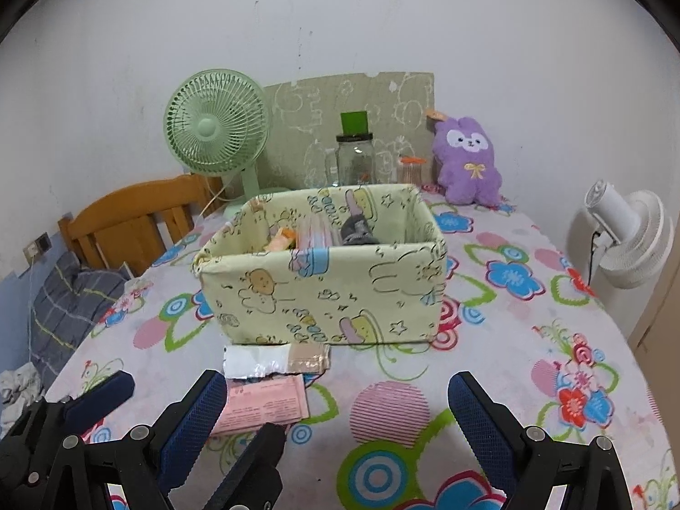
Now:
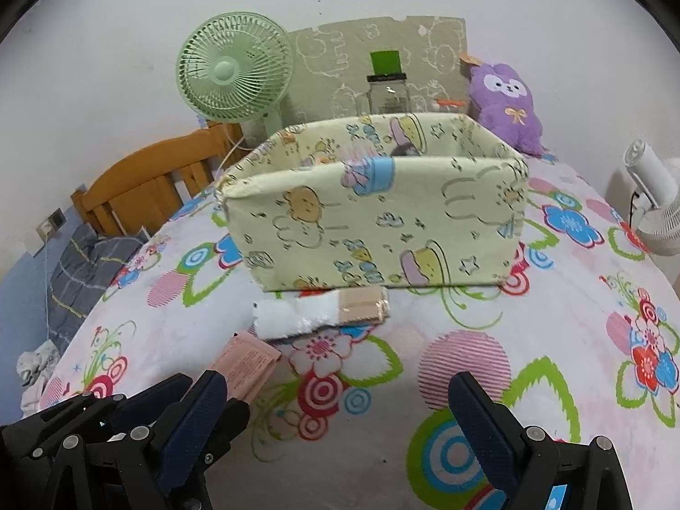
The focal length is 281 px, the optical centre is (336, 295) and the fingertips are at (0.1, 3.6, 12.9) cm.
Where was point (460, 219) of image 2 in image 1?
[386, 292]
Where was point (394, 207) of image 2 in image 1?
[331, 285]
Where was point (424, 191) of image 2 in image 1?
[354, 273]
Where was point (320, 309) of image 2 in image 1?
[274, 360]
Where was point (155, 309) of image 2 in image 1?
[140, 351]
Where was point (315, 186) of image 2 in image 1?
[269, 269]
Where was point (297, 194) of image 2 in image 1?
[256, 274]
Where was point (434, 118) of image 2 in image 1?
[385, 189]
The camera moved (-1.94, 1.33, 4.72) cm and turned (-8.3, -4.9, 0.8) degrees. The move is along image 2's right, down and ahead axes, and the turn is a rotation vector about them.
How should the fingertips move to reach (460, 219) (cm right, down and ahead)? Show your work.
In image 1: (386, 292)
Lens distortion: too large to triangulate
Depth by eye ~ 14.9 cm
Right of the camera ~ 7.2 cm
Down from the camera ~ -4.5 cm
From the fingertips = (right, down, depth) - fingertips = (7.2, -4.5, 14.9) - (0.1, 3.6, 12.9) = (7.1, -8.1, 2.0) cm
Would closing now pinch that exact spot? no
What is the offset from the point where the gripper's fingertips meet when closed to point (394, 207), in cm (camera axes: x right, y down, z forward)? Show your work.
In image 1: (331, 285)
Lens distortion: too large to triangulate
Depth by eye ~ 15.0 cm
Right of the camera ~ 3.3 cm
Down from the camera ~ -4.9 cm
From the fingertips = (right, down, depth) - fingertips = (3.3, -4.9, 15.0) - (0.1, 3.6, 12.9) = (3.2, -8.5, 2.1) cm
Would closing now pinch that exact spot? no
